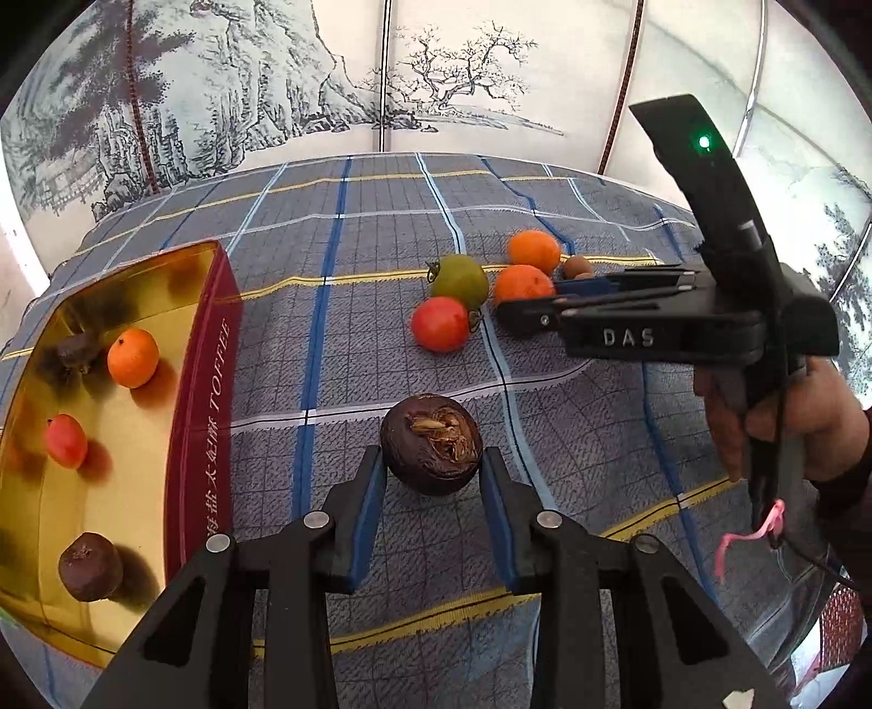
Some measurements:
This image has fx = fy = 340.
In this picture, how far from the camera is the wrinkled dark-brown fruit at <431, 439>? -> 108 millimetres
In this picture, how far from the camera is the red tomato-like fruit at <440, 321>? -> 174 millimetres
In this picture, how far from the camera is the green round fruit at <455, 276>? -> 191 millimetres
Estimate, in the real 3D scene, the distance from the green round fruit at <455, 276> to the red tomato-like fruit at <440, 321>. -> 35 millimetres
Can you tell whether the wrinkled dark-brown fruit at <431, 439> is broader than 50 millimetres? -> No
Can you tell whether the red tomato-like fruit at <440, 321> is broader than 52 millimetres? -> No
